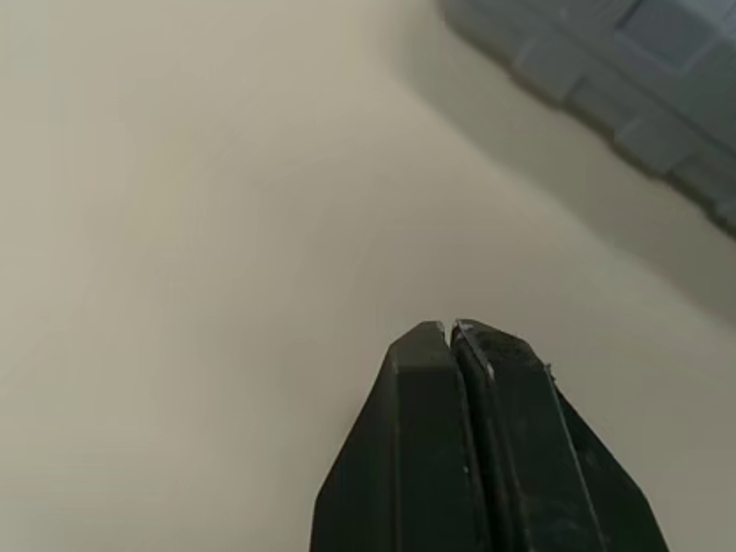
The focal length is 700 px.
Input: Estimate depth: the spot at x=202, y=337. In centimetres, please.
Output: Around 11.8 centimetres
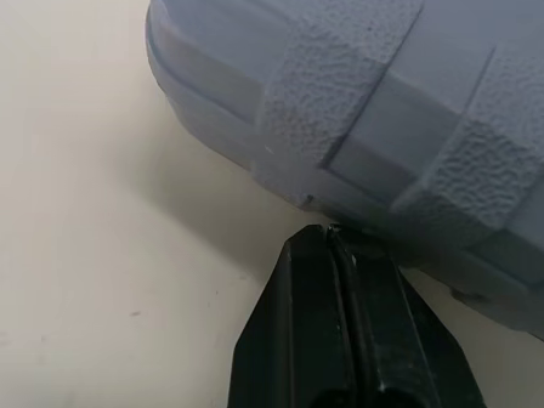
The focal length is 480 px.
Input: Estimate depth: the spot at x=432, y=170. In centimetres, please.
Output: Around 6.1 centimetres
